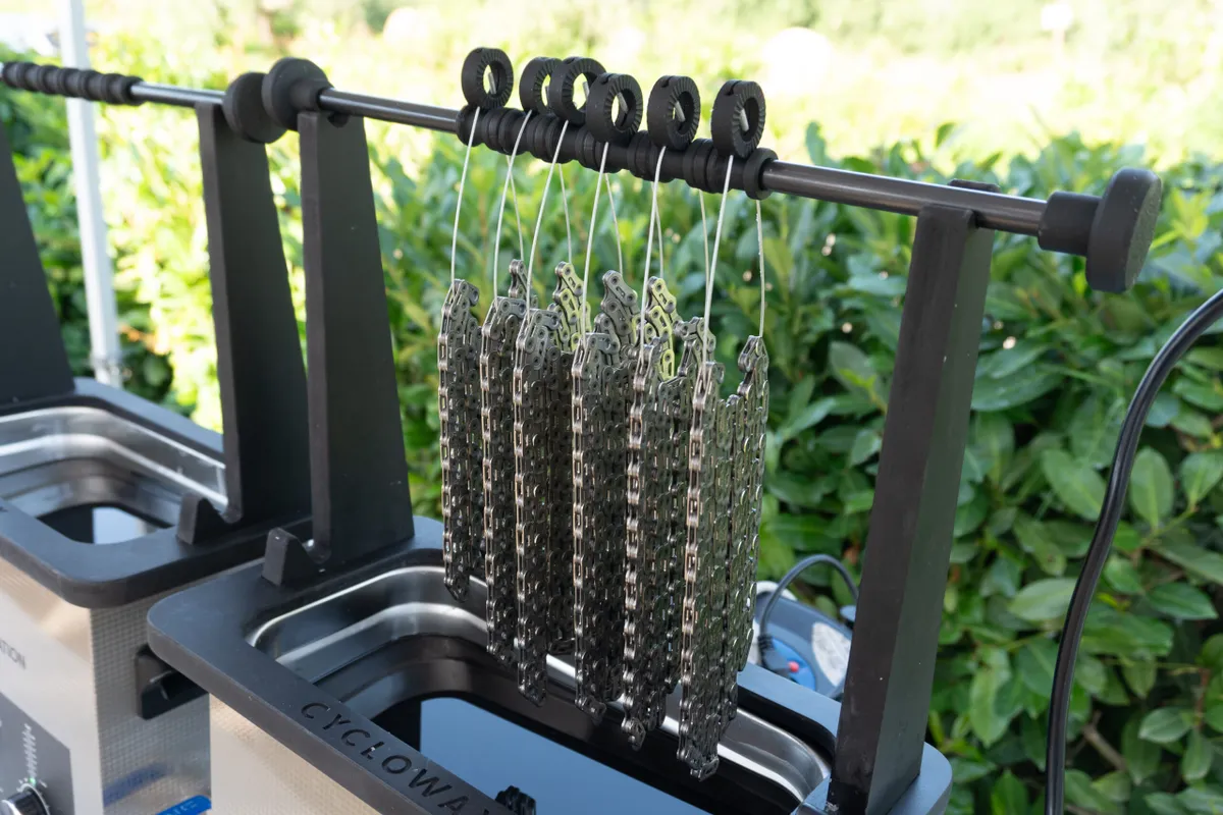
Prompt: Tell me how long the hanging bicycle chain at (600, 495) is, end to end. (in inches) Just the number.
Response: 7.0

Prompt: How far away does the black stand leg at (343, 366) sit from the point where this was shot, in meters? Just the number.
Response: 0.771

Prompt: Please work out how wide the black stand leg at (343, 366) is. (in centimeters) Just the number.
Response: 4.0

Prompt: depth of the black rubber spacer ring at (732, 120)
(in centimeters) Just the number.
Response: 58.0

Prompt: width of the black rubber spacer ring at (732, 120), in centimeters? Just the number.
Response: 2.7

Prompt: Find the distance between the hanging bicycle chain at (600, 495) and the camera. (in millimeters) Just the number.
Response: 648

